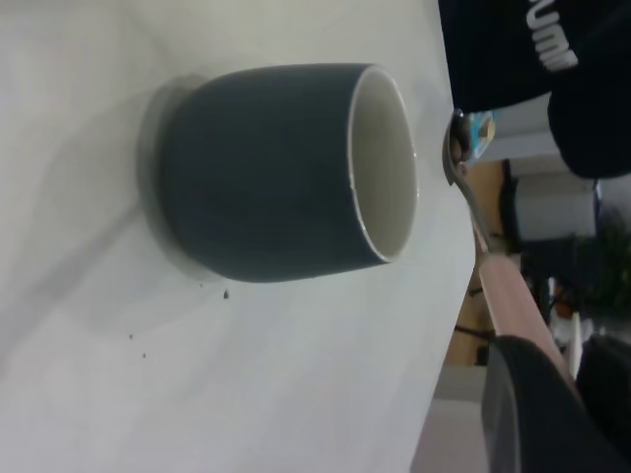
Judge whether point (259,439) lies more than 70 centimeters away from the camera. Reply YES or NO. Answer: NO
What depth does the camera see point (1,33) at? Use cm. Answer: 19.8
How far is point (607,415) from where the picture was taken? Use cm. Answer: 10.2
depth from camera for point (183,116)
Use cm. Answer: 26.1
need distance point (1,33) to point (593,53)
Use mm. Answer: 725
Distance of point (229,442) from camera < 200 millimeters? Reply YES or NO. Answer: NO
